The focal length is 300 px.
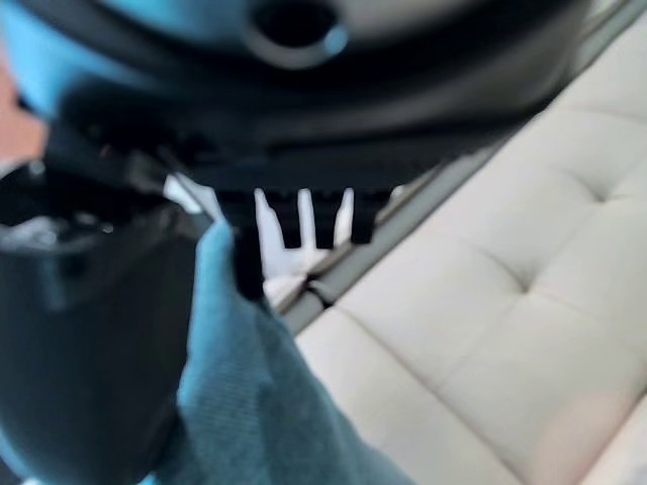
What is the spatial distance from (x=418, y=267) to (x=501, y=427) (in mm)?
197

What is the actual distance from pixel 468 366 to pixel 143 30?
1.273ft

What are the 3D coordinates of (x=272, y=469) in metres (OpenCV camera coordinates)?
(-0.016, 0.068, 0.095)

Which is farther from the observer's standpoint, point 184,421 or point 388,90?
point 184,421

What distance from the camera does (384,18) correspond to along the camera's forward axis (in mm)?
42

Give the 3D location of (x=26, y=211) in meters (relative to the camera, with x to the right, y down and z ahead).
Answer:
(-0.053, -0.007, 0.055)

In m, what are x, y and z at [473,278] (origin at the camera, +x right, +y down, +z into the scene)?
(0.193, 0.033, 0.390)

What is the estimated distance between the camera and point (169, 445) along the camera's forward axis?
0.09m

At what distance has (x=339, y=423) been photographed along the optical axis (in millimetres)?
113

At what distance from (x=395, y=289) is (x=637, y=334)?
0.26 m

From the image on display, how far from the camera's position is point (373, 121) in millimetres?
53

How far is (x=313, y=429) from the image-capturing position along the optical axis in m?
0.10

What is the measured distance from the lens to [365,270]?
44.7 centimetres

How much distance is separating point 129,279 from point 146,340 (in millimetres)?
16

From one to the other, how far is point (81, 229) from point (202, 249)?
0.140 feet

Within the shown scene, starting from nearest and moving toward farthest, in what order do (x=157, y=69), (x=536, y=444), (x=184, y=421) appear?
1. (x=157, y=69)
2. (x=184, y=421)
3. (x=536, y=444)

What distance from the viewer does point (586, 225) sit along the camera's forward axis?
394mm

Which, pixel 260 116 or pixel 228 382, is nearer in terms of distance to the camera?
pixel 260 116

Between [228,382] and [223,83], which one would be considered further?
[228,382]

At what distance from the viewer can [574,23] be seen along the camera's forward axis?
1.83 inches

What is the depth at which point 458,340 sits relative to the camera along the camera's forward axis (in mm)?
358

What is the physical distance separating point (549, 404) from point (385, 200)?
1.144 ft

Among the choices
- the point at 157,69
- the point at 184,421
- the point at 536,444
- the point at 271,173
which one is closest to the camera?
the point at 157,69
